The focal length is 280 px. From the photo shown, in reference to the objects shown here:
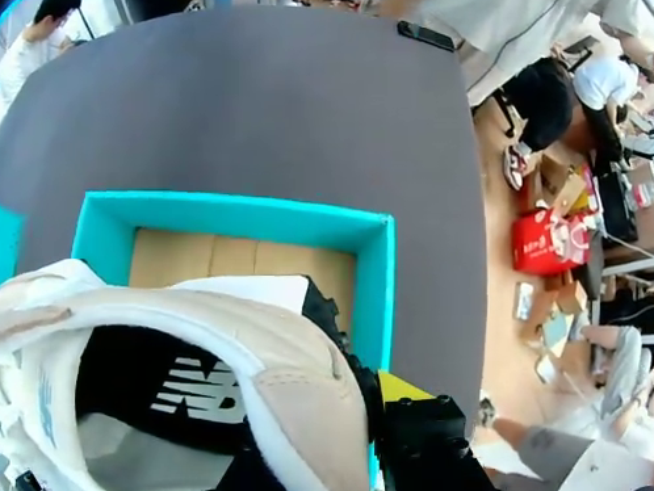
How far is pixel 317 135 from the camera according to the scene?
1.469 ft

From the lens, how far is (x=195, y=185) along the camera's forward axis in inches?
15.93

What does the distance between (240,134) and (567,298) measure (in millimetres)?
1600

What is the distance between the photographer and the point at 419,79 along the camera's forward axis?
516mm

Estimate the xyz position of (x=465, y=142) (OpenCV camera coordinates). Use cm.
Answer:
(27.6, -21.7, 49.0)

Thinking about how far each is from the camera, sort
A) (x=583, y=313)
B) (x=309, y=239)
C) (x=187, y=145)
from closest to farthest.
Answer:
(x=309, y=239) < (x=187, y=145) < (x=583, y=313)

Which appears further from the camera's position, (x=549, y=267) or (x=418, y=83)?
(x=549, y=267)

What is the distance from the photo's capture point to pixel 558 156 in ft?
5.281

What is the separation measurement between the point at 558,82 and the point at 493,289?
3.931 ft

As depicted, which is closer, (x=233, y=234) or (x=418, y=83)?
(x=233, y=234)

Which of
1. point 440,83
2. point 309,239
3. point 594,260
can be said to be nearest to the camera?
point 309,239

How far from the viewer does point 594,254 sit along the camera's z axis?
100.8 centimetres

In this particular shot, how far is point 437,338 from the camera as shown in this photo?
0.395 metres

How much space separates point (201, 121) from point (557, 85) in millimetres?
1536

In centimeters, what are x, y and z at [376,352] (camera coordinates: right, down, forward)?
(4.9, 10.8, 26.4)

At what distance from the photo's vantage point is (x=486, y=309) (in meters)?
0.417

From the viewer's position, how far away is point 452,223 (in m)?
0.443

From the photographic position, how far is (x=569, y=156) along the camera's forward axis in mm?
1647

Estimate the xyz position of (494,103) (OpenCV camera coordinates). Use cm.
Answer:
(118.4, -108.1, 157.3)

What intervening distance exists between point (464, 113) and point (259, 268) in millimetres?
524

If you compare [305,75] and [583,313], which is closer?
[305,75]

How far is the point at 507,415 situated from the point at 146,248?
1788 millimetres

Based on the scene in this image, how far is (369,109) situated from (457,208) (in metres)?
0.244
